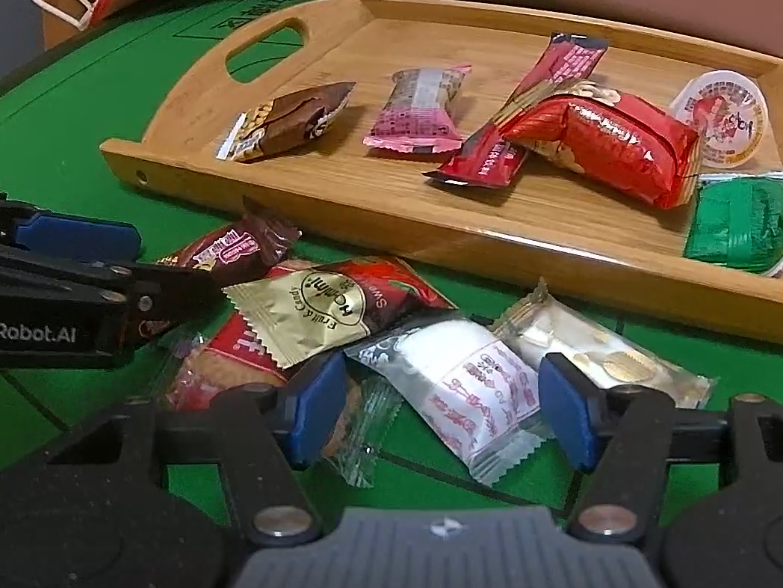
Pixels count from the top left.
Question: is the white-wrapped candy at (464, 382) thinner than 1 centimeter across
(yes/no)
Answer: No

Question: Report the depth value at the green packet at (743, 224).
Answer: Roughly 18.5 centimeters

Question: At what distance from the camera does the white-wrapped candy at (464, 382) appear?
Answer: Roughly 15.2 centimeters

